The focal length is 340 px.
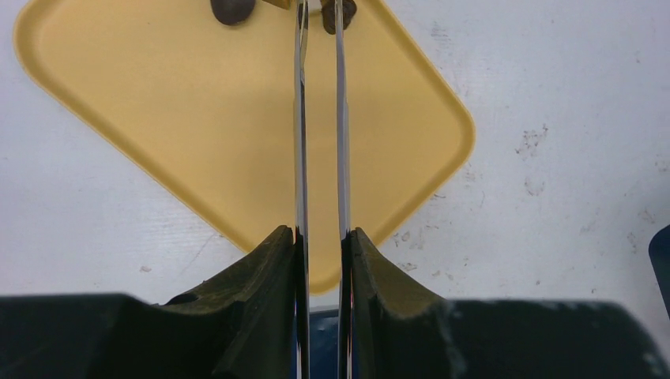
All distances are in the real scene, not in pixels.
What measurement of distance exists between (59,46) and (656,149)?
0.551 m

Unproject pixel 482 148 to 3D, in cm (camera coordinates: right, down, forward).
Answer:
(14.0, -4.3, 32.0)

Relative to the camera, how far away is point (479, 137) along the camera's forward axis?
12.48 inches

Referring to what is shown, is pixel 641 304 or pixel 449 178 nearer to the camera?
pixel 449 178

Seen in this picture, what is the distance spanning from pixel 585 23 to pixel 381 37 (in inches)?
7.65

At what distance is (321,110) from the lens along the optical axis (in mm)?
283

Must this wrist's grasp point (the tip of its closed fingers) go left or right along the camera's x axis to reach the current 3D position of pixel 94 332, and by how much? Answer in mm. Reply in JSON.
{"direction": "left", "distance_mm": 17}

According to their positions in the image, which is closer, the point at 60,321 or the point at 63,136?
the point at 60,321

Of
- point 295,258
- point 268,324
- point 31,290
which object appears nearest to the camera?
point 268,324

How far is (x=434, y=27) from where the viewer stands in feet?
0.934

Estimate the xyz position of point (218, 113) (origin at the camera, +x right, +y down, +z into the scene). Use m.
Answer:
(-0.091, -0.064, 0.272)

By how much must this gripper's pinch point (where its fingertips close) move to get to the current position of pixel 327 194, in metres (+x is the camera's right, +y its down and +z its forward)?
(0.000, -0.016, 0.152)

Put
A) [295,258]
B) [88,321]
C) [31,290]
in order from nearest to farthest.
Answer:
[88,321] < [295,258] < [31,290]

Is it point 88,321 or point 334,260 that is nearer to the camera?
point 88,321

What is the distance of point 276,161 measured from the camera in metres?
0.289

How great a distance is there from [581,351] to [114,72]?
307 millimetres

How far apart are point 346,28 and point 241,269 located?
0.764 feet

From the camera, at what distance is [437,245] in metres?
0.338

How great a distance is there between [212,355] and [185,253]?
268 millimetres

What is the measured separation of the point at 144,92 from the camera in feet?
0.850

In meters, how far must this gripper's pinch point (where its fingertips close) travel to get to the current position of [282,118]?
0.158

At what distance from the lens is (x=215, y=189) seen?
28.6cm

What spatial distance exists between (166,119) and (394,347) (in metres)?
0.271

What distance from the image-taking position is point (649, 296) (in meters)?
0.407

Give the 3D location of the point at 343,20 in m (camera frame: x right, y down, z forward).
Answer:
(0.008, -0.133, 0.260)

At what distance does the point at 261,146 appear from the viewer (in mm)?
284

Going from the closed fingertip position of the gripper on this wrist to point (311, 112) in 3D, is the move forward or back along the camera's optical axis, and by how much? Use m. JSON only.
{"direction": "forward", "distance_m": 0.132}
